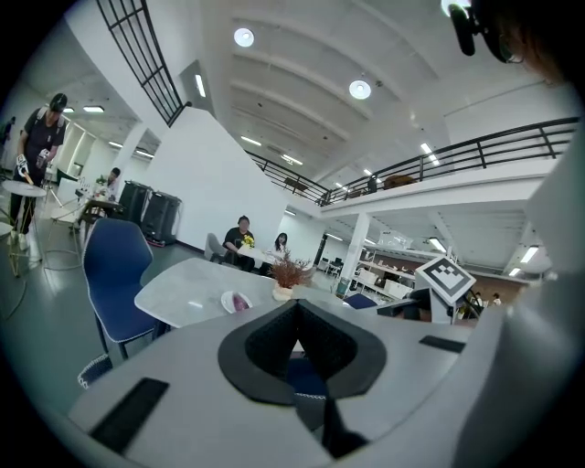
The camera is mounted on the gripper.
Let me check the distance from pixel (228, 238) to pixel (261, 258). In centimetres, please. Number only. -> 90
If you measured from the camera, how much farther would pixel (228, 238) be than pixel (261, 258)? In centimetres, please. Number only. -> 51
What is the depth value of pixel (302, 169)? In centimetres, please. Number only. -> 871
Need depth of pixel (187, 309) from the camera. In centimetres, please. Number only. -> 36
Looking at this photo, is pixel (258, 194) farther from the camera than pixel (403, 149)? -> No.
How far away does pixel (385, 137) sit from the point where this was shot? In centimetres, please. Number only. -> 385
